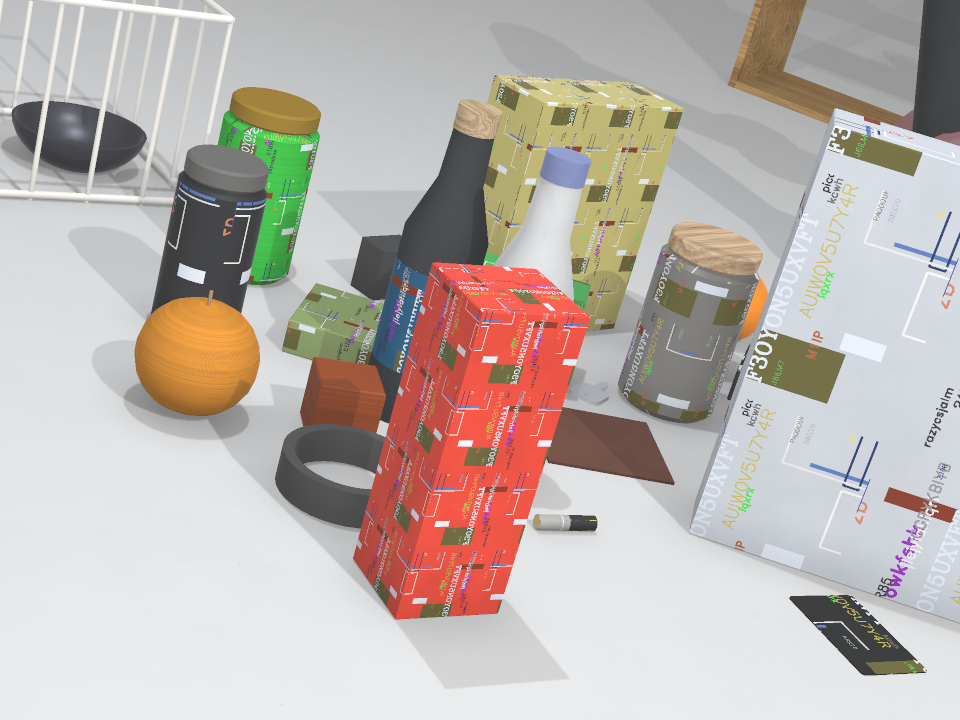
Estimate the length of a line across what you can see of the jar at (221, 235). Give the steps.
Physical size ≈ 6.4 cm
Endpoints: (168, 225), (256, 243)
Size in the image = √((256 - 168)² + (243 - 225)²) = 90 px
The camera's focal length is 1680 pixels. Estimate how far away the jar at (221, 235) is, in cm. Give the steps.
Depth = focal length × physical size / size in the image = 1680 × 6.4 / 90 = 119.5 cm
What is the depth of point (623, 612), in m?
1.037
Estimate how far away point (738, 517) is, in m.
1.147
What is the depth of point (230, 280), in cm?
121.2
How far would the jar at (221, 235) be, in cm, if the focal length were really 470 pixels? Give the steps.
Depth = focal length × physical size / size in the image = 470 × 6.4 / 90 = 33.4 cm
